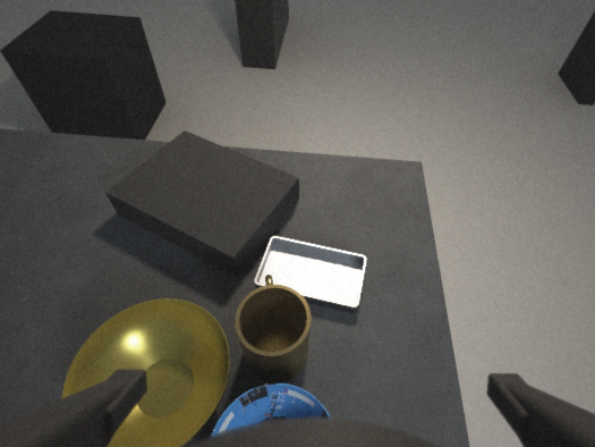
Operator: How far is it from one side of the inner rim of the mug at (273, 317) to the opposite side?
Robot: 7.8 centimeters
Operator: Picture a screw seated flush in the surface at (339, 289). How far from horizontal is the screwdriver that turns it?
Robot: 90 degrees
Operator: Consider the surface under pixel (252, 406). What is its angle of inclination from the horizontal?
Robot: 79 degrees
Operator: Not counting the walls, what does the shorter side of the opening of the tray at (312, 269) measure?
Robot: 8.7 centimeters
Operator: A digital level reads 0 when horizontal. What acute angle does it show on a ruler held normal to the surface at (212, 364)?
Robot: 48 degrees
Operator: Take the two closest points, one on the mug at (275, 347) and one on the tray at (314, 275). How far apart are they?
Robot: 1.6 centimeters
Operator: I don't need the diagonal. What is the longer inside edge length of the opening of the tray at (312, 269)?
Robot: 15.3 centimeters
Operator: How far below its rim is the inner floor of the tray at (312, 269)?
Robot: 1.9 centimeters
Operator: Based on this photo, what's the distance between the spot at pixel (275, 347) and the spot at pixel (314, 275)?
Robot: 12.8 centimeters
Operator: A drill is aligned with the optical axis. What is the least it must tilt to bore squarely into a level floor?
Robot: 38 degrees
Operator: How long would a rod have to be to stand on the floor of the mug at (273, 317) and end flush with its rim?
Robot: 10.4 centimeters
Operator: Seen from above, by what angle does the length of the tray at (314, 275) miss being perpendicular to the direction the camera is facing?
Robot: 15 degrees
